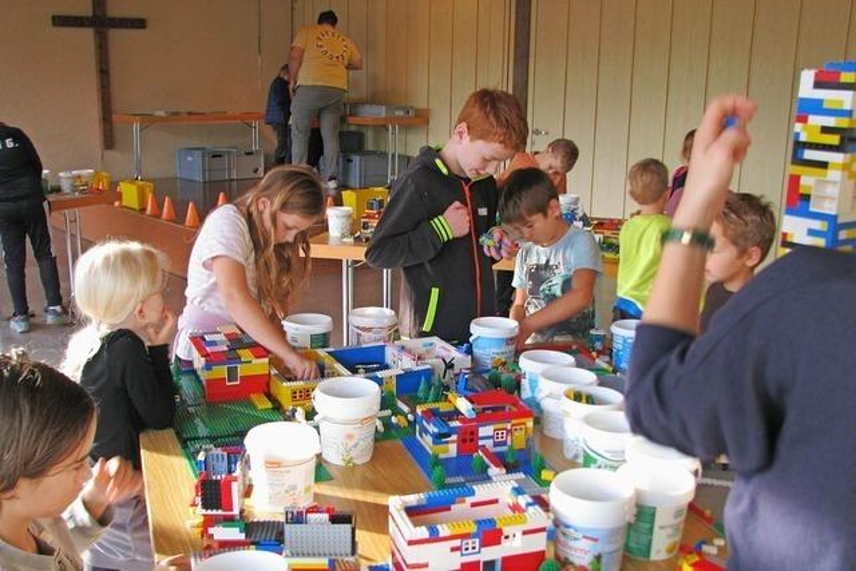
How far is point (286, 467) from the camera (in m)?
1.540
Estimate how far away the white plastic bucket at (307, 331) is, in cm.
235.7
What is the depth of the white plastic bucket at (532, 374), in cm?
201.8
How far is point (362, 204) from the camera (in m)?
5.035
